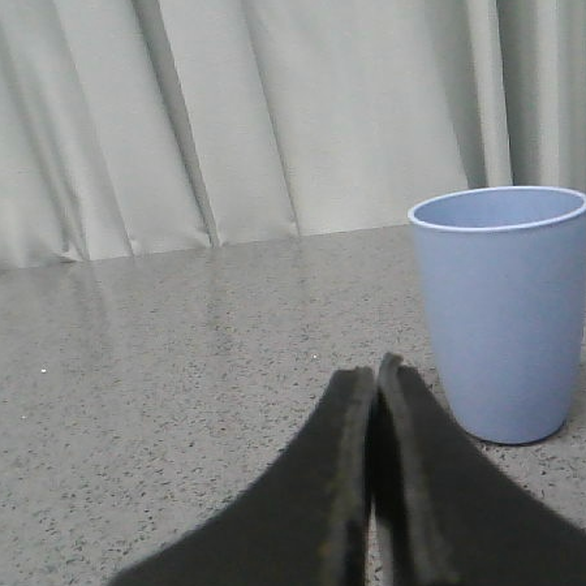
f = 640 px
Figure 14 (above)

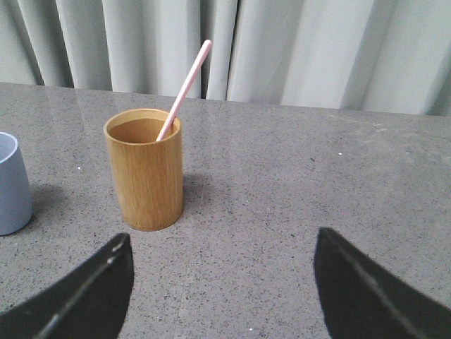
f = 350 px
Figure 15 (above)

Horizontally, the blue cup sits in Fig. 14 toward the right.
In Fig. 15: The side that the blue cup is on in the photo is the left.
